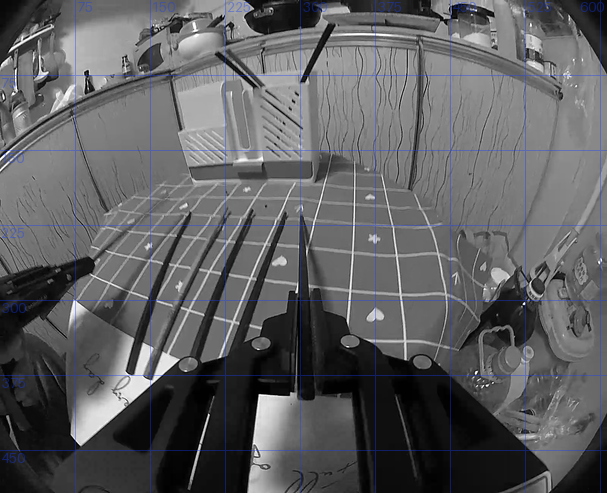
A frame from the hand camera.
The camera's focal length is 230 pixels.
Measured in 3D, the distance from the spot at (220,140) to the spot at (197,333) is 299 mm.
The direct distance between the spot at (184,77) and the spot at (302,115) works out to 739 mm.
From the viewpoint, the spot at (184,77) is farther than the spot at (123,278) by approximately 420 mm.
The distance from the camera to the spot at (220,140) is 343 mm.
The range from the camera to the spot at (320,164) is 427 mm.
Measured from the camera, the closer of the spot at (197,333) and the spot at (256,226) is the spot at (197,333).
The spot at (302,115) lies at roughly 297 mm from the camera.
